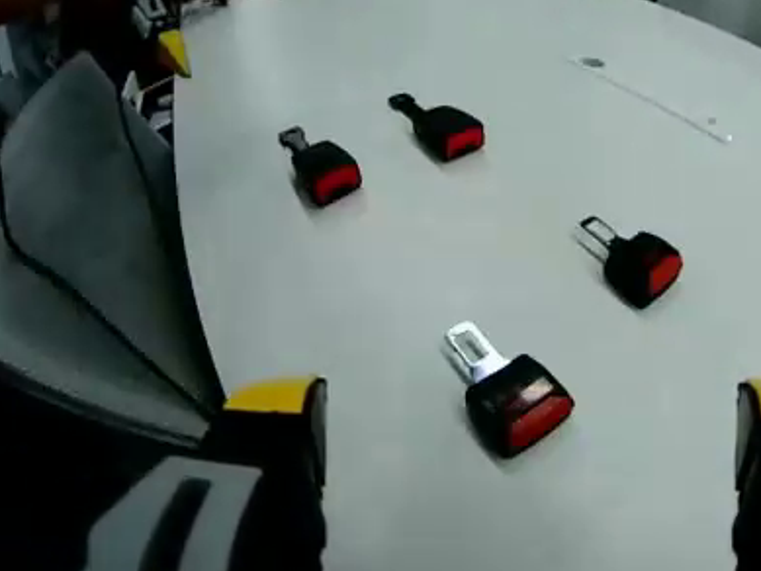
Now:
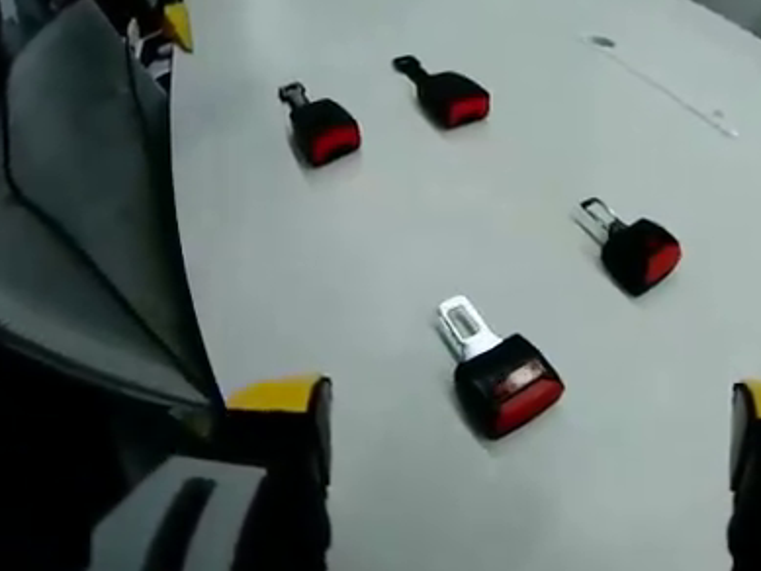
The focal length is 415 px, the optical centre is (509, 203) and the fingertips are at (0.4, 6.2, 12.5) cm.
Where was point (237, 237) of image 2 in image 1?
[246, 280]
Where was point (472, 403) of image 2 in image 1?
[484, 424]
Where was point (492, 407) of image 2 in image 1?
[504, 427]
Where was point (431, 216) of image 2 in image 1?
[435, 246]
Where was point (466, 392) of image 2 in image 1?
[477, 413]
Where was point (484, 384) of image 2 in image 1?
[494, 404]
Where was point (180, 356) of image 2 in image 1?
[200, 400]
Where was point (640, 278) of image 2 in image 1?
[644, 291]
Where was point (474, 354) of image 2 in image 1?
[483, 376]
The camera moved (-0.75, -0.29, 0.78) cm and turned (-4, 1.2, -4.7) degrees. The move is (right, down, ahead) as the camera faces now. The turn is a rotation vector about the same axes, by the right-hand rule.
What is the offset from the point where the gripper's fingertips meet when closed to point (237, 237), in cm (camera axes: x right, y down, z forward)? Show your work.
Match in image 1: (246, 280)
Lens distortion: too large to triangulate
Depth by eye ≈ 26.7 cm
Right of the camera ≈ -20.8 cm
Down from the camera ≈ 2.6 cm
Offset = (right, down, depth) - fingertips = (-20.8, 2.6, 26.7) - (0.4, 6.2, 12.5) = (-21.2, -3.6, 14.2) cm
If I closed now, would that point be between the fingertips? no
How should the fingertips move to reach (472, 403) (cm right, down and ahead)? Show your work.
Match in image 1: (484, 424)
Lens distortion: too large to triangulate
Depth by eye ≈ 20.7 cm
Right of the camera ≈ -2.0 cm
Down from the camera ≈ 10.9 cm
Offset = (right, down, depth) - fingertips = (-2.0, 10.9, 20.7) - (0.4, 6.2, 12.5) = (-2.4, 4.7, 8.2) cm
If I closed now, would that point be between the fingertips? no
